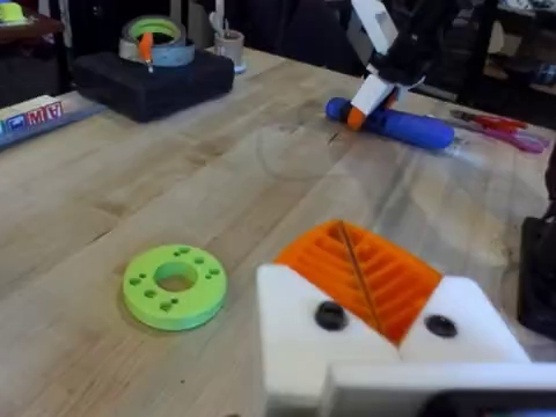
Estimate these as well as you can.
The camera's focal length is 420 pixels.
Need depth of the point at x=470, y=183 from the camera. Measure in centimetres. 62.8 cm.
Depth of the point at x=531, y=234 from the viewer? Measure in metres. 0.517 m from the camera.
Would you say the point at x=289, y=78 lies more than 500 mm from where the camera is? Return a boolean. true
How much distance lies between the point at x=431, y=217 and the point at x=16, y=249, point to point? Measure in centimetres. About 46.4 cm.
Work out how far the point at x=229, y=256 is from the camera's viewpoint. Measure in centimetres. Somewhere near 41.9 cm.
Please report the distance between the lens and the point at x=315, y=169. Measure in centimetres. The point at x=315, y=169 sits about 59.4 cm away.
